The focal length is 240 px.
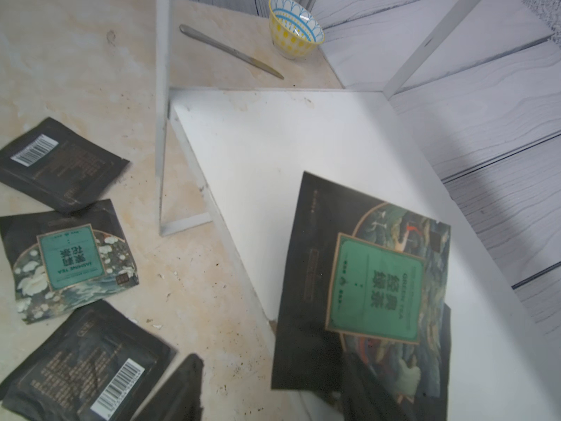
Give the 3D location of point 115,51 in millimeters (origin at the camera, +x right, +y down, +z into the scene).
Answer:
(-222, -198, 322)

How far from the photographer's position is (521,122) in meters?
0.374

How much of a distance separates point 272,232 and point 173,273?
6.57 inches

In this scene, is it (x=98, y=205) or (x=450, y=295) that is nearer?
(x=450, y=295)

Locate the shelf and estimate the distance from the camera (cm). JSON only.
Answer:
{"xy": [270, 152], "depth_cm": 13.2}

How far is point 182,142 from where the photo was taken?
11.7 cm

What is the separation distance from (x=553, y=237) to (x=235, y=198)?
0.498 m

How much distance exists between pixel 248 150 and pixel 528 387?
208mm

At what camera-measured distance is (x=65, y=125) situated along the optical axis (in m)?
0.250

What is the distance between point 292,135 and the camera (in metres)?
0.148

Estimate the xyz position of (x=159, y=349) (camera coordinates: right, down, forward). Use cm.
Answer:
(-10.6, 11.3, 19.6)

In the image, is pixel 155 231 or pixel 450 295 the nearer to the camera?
pixel 450 295

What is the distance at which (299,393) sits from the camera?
8.2 centimetres

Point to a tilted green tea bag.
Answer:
(375, 287)

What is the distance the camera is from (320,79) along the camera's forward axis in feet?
1.709

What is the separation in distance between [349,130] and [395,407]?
0.516ft

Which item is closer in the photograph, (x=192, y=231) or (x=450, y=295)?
(x=450, y=295)

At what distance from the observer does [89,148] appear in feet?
0.814

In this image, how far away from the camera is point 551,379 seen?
0.504 ft
